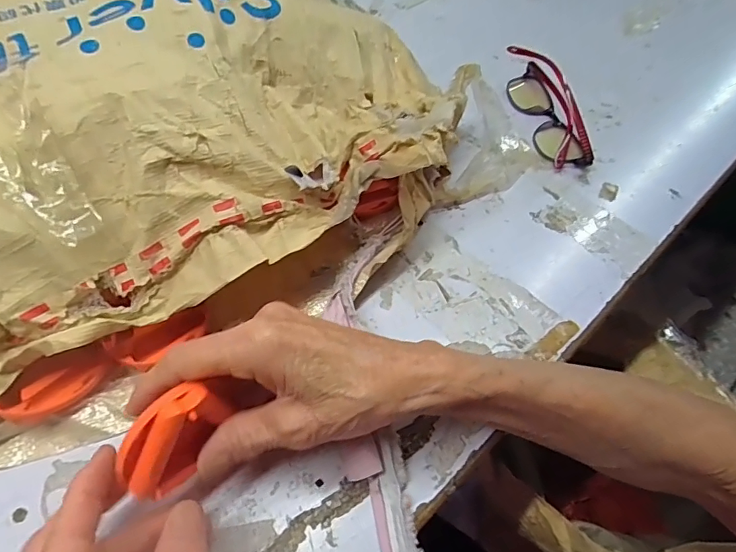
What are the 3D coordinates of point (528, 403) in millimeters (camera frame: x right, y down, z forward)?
(83, 65, 246)

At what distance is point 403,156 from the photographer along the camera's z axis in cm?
28.5

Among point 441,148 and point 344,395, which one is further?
point 441,148

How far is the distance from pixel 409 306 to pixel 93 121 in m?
0.215

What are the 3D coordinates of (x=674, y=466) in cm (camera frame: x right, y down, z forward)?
(17.1, 10.7, 26.7)

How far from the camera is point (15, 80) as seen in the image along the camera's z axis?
0.805ft

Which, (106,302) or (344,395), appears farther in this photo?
(106,302)

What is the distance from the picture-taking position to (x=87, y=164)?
9.89 inches

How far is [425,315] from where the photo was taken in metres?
0.326

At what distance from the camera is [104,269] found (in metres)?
0.264

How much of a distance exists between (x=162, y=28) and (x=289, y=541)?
0.950 feet

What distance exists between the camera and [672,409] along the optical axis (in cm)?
26.4

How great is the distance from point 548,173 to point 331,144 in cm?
20.1

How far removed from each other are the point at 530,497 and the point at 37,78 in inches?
21.70

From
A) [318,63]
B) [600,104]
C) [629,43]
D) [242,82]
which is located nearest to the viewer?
[242,82]

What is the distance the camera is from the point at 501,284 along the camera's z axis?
34.0 cm

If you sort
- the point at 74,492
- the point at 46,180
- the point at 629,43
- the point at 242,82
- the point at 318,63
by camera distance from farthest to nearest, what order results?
1. the point at 629,43
2. the point at 318,63
3. the point at 242,82
4. the point at 46,180
5. the point at 74,492

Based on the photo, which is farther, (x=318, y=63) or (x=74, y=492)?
(x=318, y=63)

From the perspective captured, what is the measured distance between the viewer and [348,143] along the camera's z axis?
306mm

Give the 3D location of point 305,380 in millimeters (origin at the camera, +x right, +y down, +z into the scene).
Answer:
(-28, 47, 212)

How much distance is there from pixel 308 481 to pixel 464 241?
202 mm

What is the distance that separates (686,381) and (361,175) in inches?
18.78

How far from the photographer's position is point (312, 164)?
30.5 centimetres
